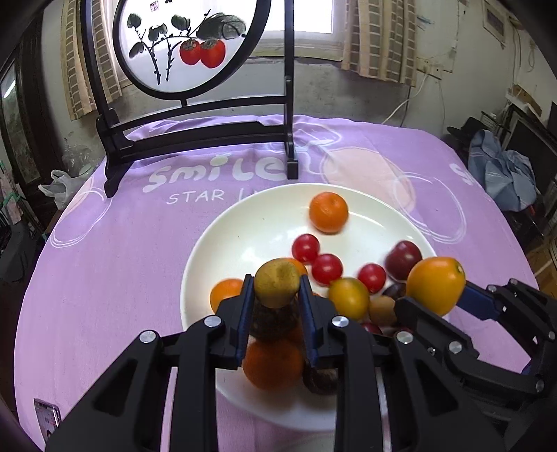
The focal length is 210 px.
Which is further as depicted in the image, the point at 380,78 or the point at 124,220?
the point at 380,78

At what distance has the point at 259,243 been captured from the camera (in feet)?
0.756

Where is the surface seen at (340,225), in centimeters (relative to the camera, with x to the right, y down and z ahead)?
(7.0, -0.4, 22.3)

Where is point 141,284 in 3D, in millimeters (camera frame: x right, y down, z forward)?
(-150, 63, 201)

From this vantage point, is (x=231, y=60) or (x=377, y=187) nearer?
(x=231, y=60)

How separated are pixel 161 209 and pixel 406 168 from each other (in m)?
0.412

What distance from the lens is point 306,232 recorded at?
0.789ft

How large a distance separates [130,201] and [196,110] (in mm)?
183

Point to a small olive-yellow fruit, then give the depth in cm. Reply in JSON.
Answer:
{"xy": [276, 286], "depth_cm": 10.6}

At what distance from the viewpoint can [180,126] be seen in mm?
417

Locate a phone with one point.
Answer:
[47,415]

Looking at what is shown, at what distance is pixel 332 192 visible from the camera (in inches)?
10.10

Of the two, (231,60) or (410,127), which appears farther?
(410,127)

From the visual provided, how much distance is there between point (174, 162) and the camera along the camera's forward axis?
0.352 meters

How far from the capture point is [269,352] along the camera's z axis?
129 mm

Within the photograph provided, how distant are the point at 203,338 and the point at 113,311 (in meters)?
0.197

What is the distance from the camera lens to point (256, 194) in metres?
0.246

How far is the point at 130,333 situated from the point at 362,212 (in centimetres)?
29.7

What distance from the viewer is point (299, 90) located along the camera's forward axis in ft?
2.649

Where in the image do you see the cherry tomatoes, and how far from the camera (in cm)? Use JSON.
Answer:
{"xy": [305, 248], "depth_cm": 20.3}
